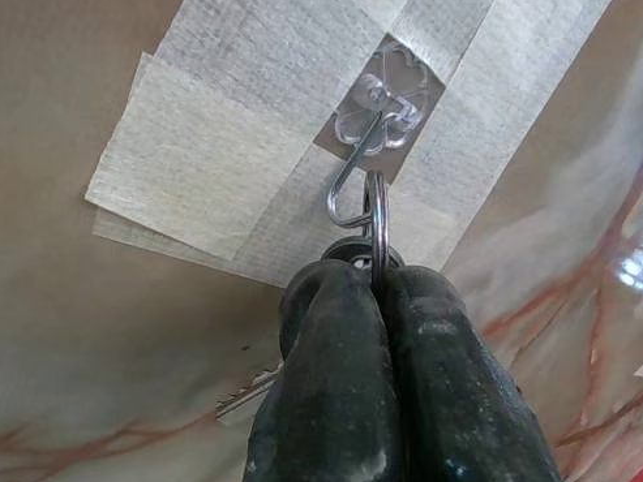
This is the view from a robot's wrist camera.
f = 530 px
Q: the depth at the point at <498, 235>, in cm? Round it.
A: 15
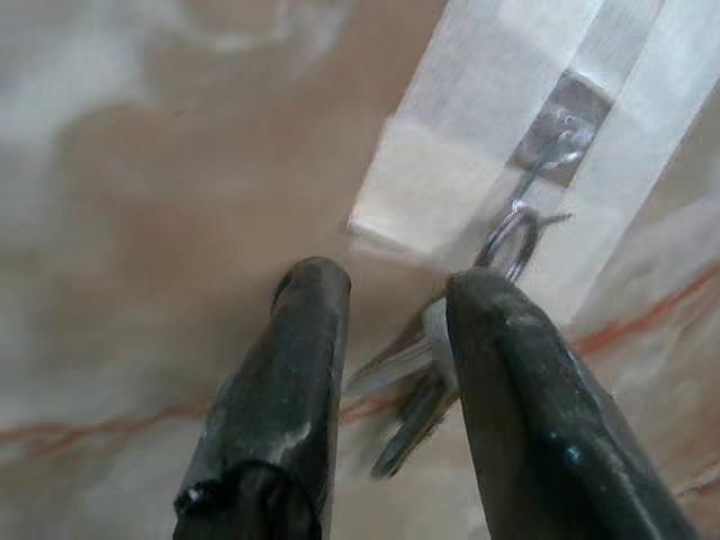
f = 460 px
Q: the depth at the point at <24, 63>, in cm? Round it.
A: 7
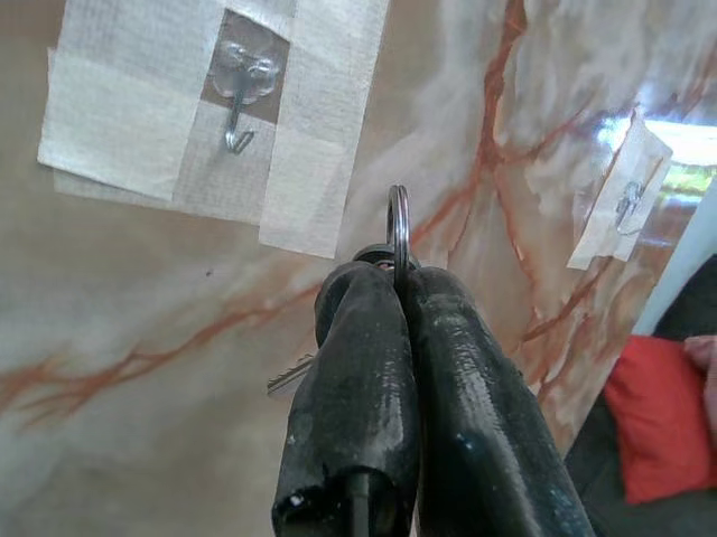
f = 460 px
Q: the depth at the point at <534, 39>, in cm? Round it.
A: 20
